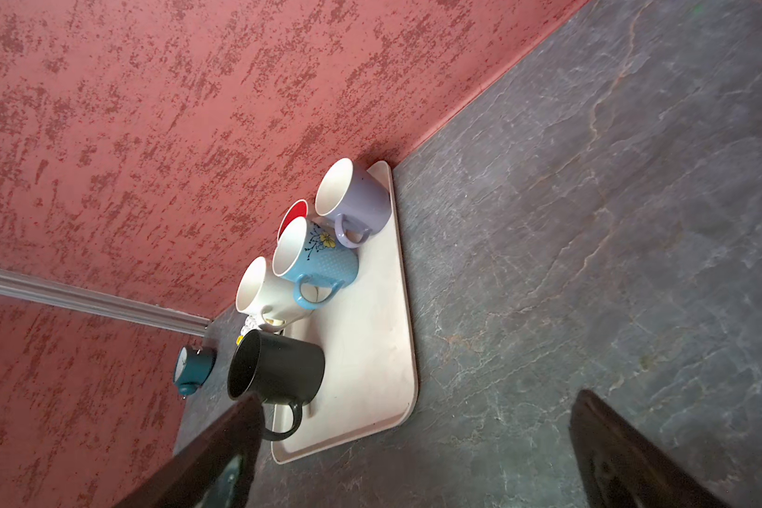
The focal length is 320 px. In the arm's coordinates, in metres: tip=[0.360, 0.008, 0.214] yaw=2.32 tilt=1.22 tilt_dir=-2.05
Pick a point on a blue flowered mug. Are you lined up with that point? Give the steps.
Blue flowered mug: at (317, 262)
Where the gripper would land if lowered vertically: (602, 444)
Error right in the picture: about -0.266 m
Error up in the picture: about 0.202 m
Picture right, in the arm's axes = (cos(yaw), sin(yaw)) = (cos(2.32), sin(2.32)) = (-0.681, 0.732)
Picture up, in the arm's axes = (-sin(yaw), cos(yaw)) = (-0.732, -0.681)
Move = error right * picture right + error up * picture up = -0.266 * (-0.681, 0.732) + 0.202 * (-0.732, -0.681) = (0.033, -0.332) m
Target = tip + move = (0.360, 0.008) + (0.033, -0.332) = (0.393, -0.324) m
Length of the move = sqrt(0.033^2 + (-0.332)^2) = 0.334 m
Lined up (within 0.02 m)? 0.334 >= 0.02, so no
